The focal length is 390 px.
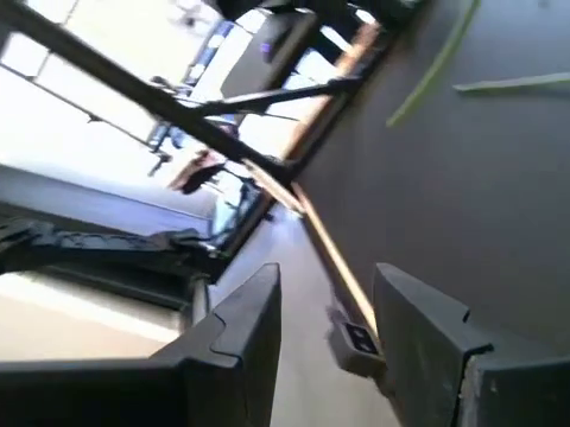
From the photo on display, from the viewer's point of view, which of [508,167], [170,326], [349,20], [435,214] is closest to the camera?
[508,167]

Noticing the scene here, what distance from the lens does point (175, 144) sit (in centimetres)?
308.3

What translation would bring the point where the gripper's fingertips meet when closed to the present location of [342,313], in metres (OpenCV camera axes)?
(0.057, 0.105, 0.367)

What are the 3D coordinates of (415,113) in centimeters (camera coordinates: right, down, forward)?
(19.0, -14.6, 55.5)

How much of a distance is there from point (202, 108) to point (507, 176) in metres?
0.500

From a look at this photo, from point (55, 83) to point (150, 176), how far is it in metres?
1.066

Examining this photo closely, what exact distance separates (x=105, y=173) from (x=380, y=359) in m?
3.649

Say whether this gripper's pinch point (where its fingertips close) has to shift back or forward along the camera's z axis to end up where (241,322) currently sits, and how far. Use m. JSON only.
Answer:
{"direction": "back", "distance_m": 0.039}

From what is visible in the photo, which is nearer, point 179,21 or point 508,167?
point 508,167

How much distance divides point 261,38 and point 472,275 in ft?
3.730

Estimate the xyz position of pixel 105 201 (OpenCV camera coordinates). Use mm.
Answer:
(-1604, -112, 3500)

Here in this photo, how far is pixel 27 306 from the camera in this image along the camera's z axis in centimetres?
296.1

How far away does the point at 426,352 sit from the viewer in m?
0.072

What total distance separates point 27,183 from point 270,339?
390.9 centimetres

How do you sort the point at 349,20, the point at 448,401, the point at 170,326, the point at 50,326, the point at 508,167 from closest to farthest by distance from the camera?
the point at 448,401 → the point at 508,167 → the point at 349,20 → the point at 50,326 → the point at 170,326

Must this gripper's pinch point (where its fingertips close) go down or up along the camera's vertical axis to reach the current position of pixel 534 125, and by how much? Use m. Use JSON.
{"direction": "up", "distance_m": 0.109}

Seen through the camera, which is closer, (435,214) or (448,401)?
(448,401)

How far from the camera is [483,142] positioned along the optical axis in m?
0.426

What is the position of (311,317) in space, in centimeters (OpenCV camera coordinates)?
(3.8, 14.6, 54.4)

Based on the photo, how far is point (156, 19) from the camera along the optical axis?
315.4cm

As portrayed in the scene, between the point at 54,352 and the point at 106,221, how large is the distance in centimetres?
107.9

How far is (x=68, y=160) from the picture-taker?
3.469 meters

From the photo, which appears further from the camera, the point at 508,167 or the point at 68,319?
the point at 68,319

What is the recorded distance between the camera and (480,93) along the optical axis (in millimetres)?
465

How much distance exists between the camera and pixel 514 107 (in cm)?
41.3

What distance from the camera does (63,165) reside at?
347.4cm

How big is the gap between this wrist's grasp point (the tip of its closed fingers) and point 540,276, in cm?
28.6
